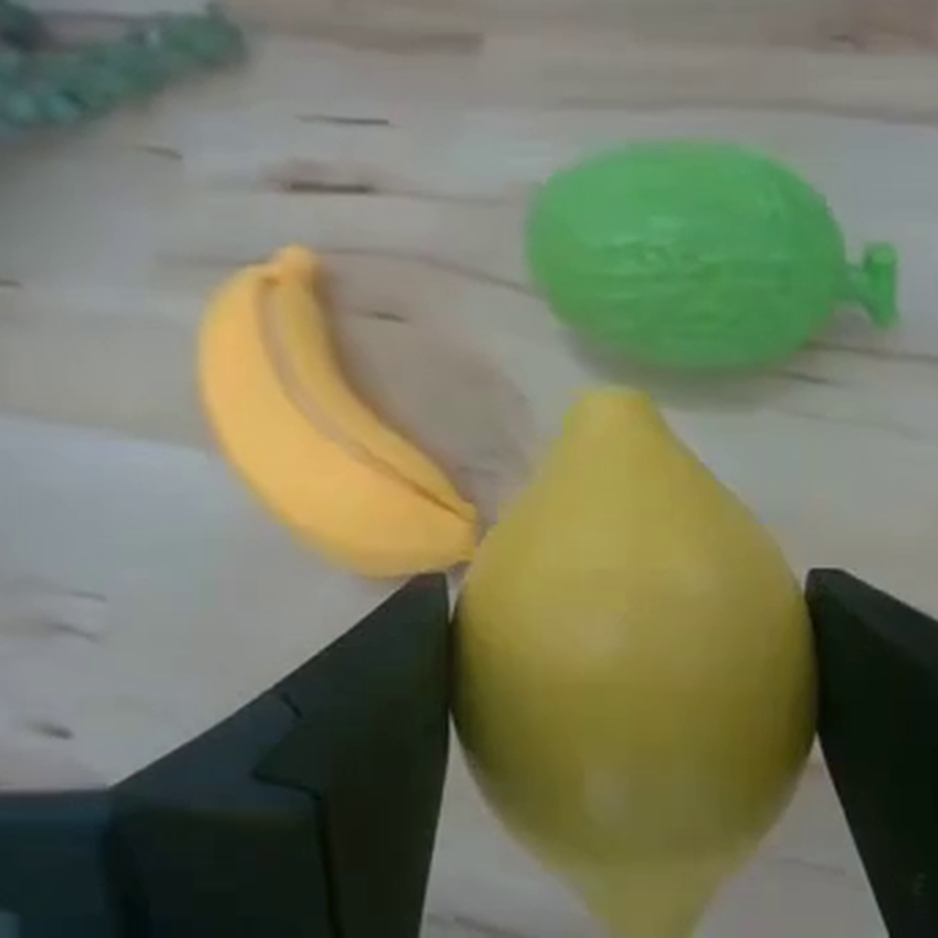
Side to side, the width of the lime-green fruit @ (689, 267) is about 0.047 metres.
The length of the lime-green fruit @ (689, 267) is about 0.081 metres.
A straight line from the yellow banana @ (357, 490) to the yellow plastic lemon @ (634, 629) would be 0.121 metres long.
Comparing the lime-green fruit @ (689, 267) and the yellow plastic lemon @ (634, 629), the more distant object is the lime-green fruit.
